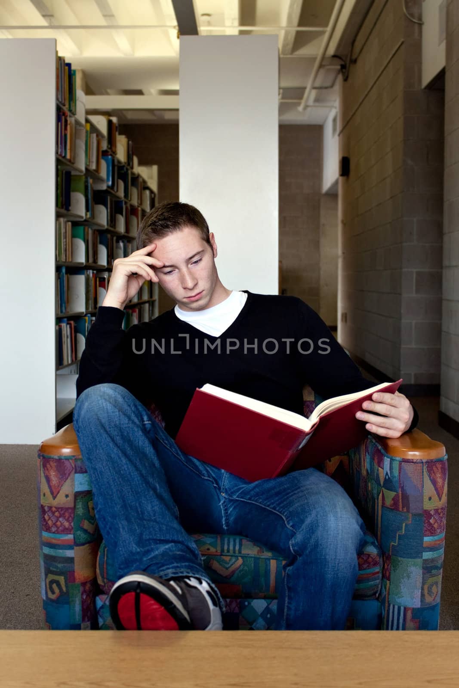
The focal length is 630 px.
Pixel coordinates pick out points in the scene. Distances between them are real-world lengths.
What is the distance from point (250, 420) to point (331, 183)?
9.38 m

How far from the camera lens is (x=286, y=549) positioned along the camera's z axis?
1.21m

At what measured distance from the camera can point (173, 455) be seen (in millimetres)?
1363

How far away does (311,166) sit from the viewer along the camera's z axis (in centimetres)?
1108

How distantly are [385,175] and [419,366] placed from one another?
5.82 ft

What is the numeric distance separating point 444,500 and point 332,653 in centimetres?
50

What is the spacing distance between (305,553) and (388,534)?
187 mm

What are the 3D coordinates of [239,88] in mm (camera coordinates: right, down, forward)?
(55, -1408, 3480)

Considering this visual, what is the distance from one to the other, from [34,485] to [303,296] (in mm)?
8991

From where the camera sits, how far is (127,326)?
5566mm

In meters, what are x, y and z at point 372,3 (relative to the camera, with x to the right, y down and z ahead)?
(1.38, -3.28, 6.08)

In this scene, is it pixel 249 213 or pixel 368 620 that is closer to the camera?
pixel 368 620

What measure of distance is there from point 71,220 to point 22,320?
100 centimetres

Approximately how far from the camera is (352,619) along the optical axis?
124cm

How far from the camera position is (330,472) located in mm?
1620

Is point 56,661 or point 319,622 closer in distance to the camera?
point 56,661

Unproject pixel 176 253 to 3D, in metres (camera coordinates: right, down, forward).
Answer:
(-0.13, -0.22, 1.54)

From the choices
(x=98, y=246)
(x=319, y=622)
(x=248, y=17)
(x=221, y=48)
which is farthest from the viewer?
(x=248, y=17)

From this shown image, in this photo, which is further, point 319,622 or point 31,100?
point 31,100

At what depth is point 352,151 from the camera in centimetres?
743

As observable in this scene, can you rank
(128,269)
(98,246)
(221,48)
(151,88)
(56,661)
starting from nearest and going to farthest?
1. (56,661)
2. (128,269)
3. (221,48)
4. (98,246)
5. (151,88)

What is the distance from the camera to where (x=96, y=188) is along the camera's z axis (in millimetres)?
4922

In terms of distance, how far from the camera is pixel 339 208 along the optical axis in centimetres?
839
